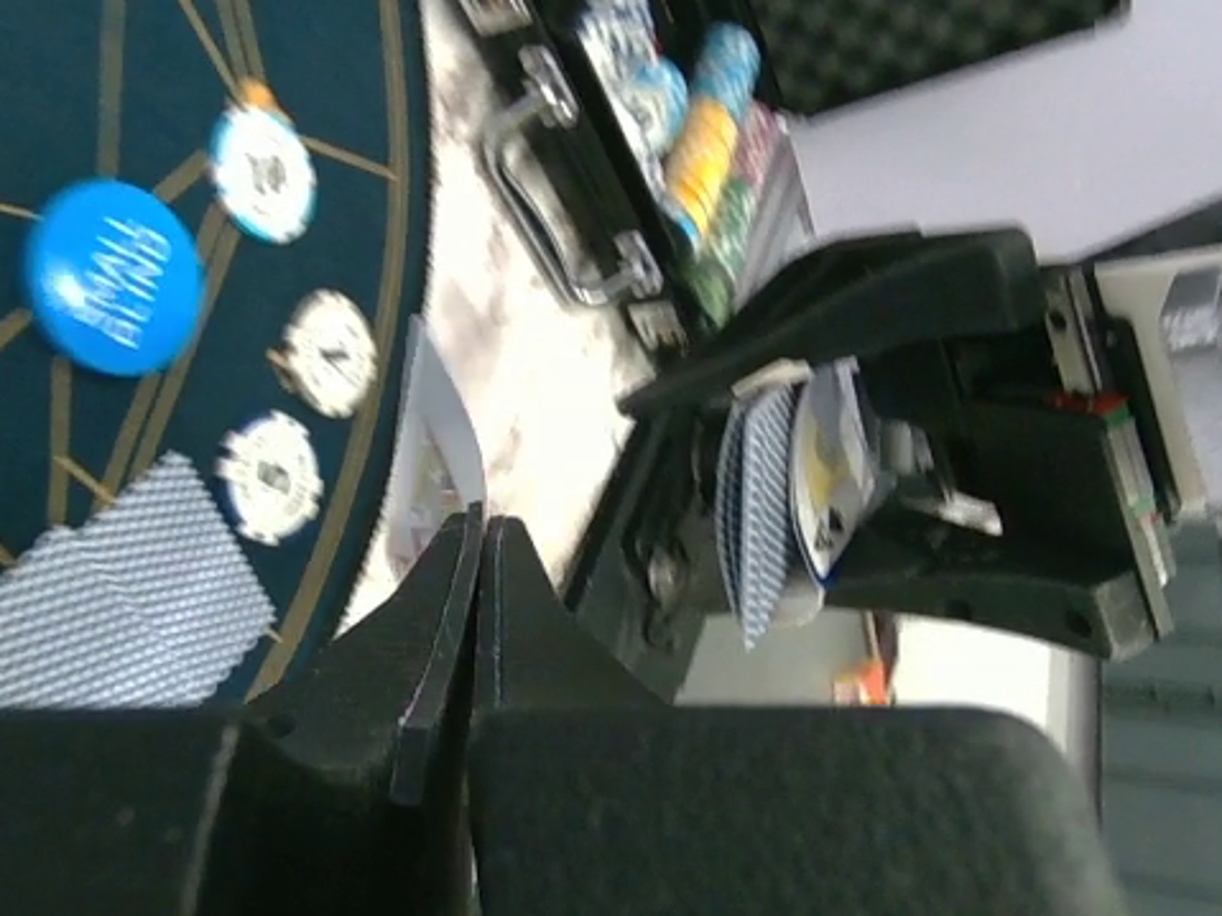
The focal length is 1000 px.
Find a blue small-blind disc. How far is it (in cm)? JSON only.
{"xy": [110, 264], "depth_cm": 25.7}
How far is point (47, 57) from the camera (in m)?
0.249
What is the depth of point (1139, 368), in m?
0.225
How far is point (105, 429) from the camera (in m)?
0.260
